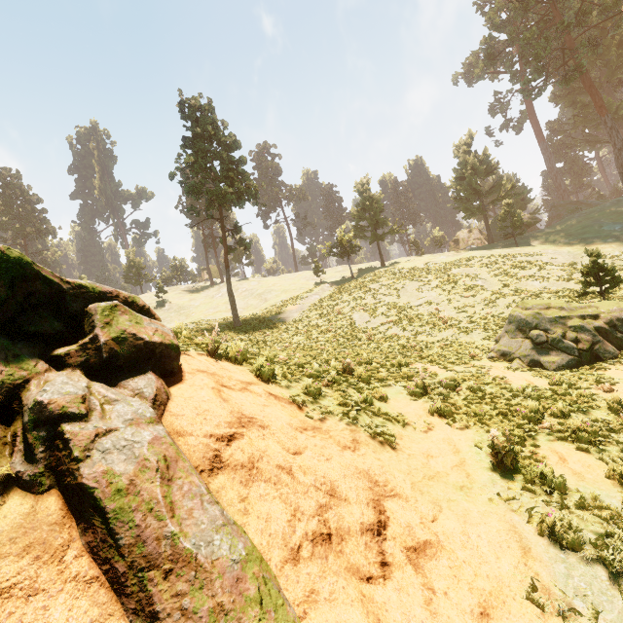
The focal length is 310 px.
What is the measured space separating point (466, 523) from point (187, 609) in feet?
15.3

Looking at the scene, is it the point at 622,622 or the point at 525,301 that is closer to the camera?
the point at 622,622

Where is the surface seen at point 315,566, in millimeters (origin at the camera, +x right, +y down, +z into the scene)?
(60, 3460, 4234)

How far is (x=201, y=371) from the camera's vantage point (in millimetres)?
6996

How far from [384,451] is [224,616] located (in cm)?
448

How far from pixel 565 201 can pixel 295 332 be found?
55736mm

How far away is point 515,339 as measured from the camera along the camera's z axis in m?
14.5

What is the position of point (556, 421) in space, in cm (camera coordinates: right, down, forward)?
(666, 300, 847)

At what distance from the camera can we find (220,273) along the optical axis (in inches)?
2440

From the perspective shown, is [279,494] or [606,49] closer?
[279,494]

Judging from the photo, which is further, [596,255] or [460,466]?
[596,255]

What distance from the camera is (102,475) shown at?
369 centimetres

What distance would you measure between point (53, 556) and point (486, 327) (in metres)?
21.2

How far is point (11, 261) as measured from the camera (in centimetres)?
463

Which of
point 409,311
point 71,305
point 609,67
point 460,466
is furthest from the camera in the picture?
point 609,67

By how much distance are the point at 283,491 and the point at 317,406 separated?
2.96m

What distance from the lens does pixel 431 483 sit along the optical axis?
6367mm

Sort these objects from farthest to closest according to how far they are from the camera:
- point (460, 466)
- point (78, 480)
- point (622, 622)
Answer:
point (460, 466) → point (622, 622) → point (78, 480)

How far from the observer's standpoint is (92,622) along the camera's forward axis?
10.1ft

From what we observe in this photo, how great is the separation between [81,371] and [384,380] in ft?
30.9

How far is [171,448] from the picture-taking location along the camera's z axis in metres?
4.39

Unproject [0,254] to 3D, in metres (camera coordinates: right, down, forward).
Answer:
(-4.53, -0.83, 4.54)

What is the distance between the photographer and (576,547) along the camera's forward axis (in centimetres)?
480
